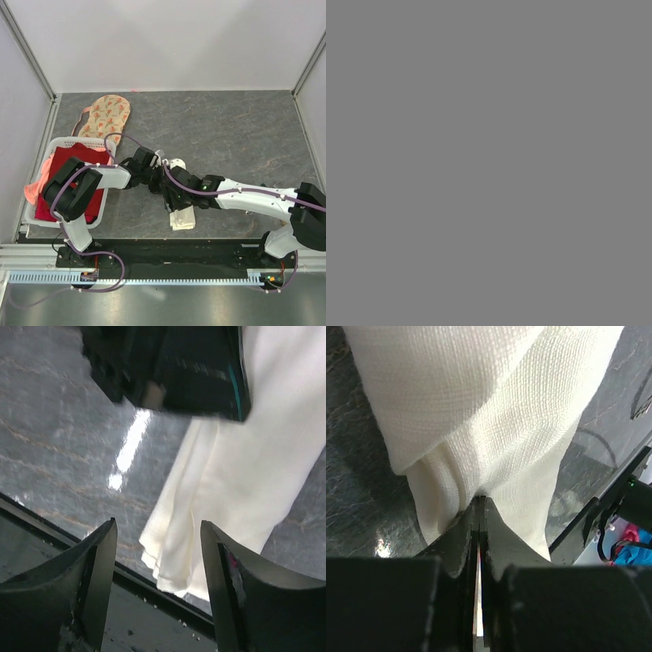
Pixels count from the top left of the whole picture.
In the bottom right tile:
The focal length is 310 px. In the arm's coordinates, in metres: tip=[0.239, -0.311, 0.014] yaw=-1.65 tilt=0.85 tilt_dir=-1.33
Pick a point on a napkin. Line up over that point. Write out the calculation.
Napkin: pixel (486, 378)
Spot straight below the gripper: (466, 495)
Gap right in the image ≈ -0.014 m (measured in the arm's xy plane; from this camera angle, the point appears right of the landing spot)
Gap up in the image ≈ 0.071 m
Image right, in the arm's axes = (cos(yaw), sin(yaw)) = (cos(-1.65), sin(-1.65)) = (-0.079, -0.997)
Image up, in the arm's axes = (-sin(yaw), cos(yaw)) = (0.997, -0.079)
Move = gap right * image right + gap up * image up = -0.014 * (-0.079, -0.997) + 0.071 * (0.997, -0.079) = (0.072, 0.008) m
Target = tip + move = (0.239, -0.311) + (0.072, 0.008) = (0.311, -0.303) m
Length of the move = sqrt(0.072^2 + 0.008^2) = 0.072 m
Lined up already (within 0.02 m)? 0.072 >= 0.02, so no
